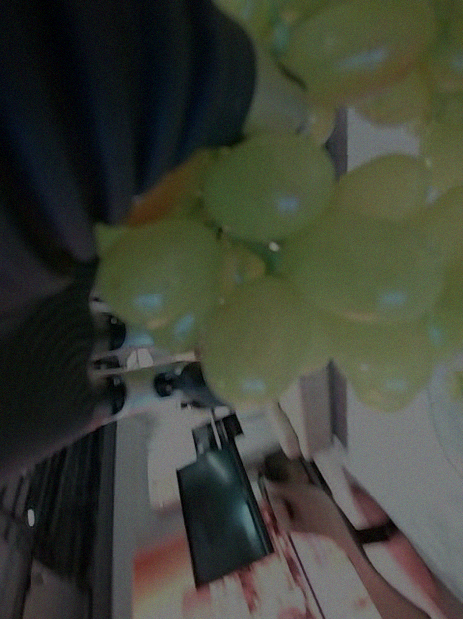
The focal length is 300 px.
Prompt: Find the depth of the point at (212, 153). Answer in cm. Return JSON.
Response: {"value_cm": 7.8}

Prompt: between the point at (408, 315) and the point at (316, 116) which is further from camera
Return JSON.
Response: {"value": "point at (316, 116)"}

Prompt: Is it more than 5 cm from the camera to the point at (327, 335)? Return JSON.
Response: {"value": true}

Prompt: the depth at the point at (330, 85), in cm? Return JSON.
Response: {"value_cm": 8.3}

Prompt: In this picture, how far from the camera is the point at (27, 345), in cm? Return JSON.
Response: {"value_cm": 6.7}

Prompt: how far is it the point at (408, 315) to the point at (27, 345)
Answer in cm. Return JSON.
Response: {"value_cm": 8.7}

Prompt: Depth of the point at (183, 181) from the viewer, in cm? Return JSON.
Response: {"value_cm": 8.3}

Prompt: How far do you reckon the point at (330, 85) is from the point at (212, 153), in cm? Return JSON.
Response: {"value_cm": 3.9}

